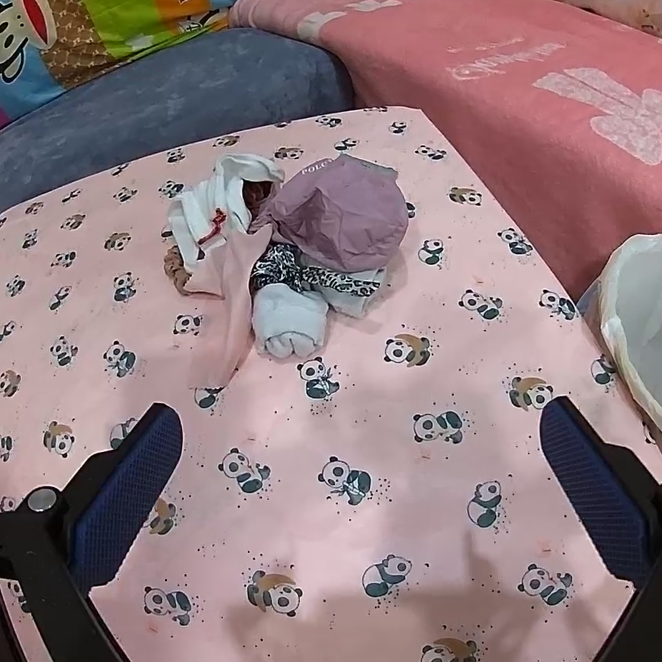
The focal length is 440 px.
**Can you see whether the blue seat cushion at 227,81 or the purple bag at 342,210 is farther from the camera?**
The blue seat cushion is the more distant one.

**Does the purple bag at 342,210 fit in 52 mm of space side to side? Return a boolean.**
false

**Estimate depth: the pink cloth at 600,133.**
It's about 457 mm away.

